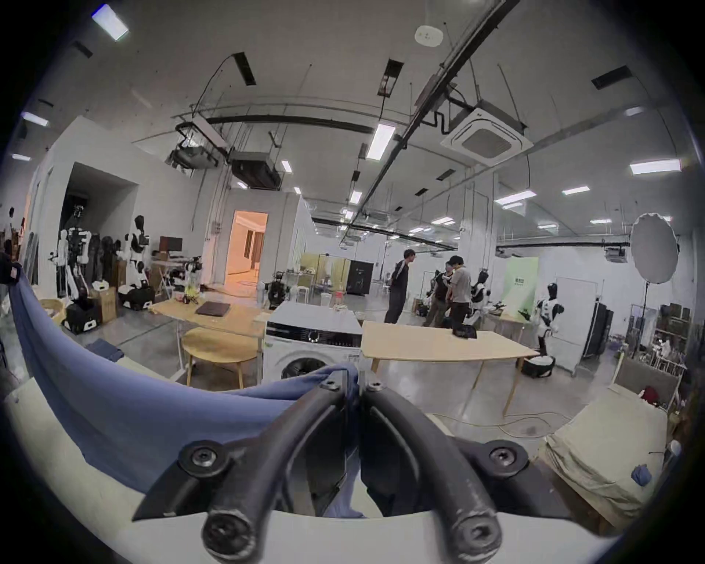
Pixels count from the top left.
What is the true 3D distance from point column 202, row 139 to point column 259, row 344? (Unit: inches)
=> 215.7 inches
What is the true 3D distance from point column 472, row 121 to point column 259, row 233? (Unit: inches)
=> 239.6 inches
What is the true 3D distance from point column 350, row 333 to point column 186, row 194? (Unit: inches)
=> 241.0 inches
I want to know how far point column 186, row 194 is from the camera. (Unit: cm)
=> 423.6 centimetres
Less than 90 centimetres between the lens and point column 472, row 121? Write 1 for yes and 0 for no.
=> 0
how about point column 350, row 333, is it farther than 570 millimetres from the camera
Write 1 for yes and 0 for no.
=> 1
